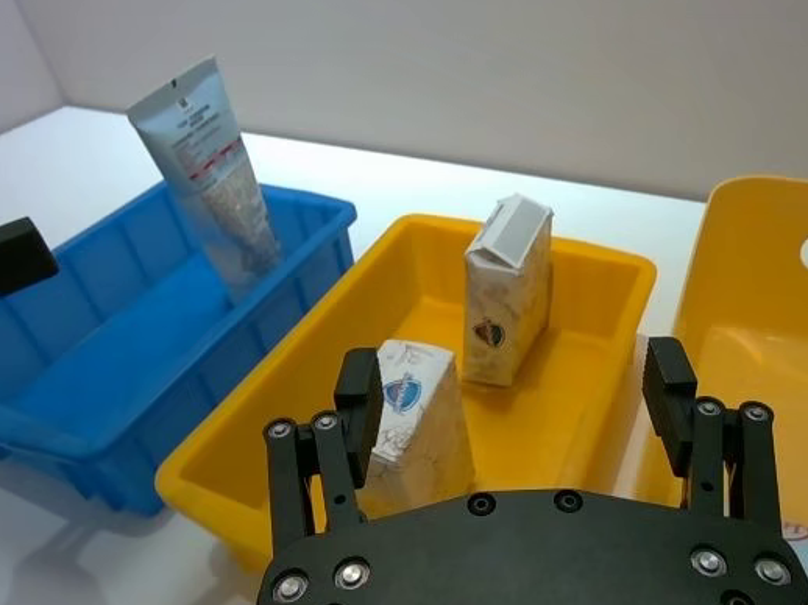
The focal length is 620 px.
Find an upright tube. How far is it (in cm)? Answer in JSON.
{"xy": [206, 164], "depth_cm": 35.1}
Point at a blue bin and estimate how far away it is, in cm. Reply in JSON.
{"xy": [83, 350], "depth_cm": 44.1}
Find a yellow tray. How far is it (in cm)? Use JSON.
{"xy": [596, 311], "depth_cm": 40.4}
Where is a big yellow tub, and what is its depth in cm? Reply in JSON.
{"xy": [743, 287], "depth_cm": 39.9}
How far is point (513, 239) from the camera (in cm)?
33.2
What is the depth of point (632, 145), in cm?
54.4
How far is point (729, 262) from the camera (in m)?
0.388
